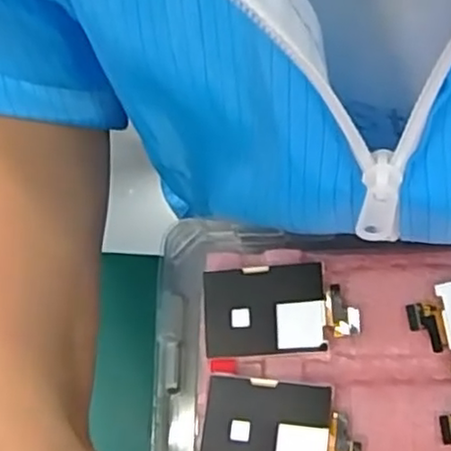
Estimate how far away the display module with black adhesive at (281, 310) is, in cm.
25.4
